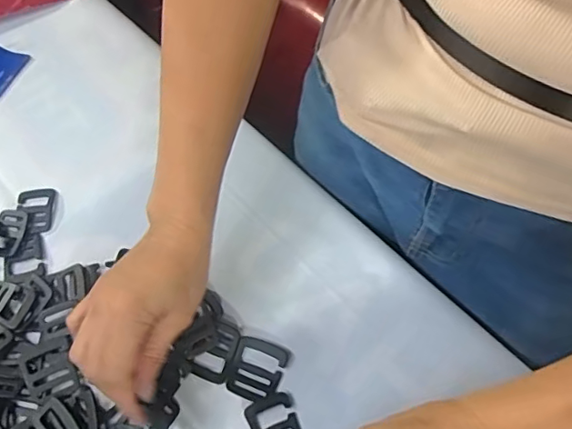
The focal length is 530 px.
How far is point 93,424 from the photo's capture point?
1.169 ft

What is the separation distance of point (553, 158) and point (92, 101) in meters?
0.403

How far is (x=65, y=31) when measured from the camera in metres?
0.556

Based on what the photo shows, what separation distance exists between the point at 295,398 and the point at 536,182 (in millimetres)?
212

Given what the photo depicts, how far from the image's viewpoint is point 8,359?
0.382m

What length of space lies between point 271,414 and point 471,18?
28.0 cm

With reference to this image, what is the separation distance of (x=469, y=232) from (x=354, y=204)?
0.130m

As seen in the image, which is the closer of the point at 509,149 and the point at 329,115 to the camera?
the point at 509,149

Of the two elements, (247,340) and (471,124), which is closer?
(471,124)

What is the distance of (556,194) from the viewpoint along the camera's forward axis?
0.329 metres

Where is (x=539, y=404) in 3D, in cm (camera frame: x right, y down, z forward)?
(12.7, 9.6, 28.5)

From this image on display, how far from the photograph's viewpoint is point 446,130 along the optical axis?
12.72 inches

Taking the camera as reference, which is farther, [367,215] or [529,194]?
[367,215]

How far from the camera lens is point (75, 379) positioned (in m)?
0.375

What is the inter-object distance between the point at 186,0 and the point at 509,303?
313mm

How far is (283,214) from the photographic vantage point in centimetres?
46.4

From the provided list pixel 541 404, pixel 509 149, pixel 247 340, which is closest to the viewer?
pixel 541 404

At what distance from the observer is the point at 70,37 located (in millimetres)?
553

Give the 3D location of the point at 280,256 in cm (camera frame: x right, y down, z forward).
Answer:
(-0.5, 3.5, 44.4)

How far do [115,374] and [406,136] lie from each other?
0.230 m

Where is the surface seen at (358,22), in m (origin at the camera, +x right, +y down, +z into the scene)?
(0.044, -0.119, 0.338)

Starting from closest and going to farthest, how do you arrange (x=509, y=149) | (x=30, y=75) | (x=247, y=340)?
(x=509, y=149) < (x=247, y=340) < (x=30, y=75)

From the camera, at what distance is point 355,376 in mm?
398
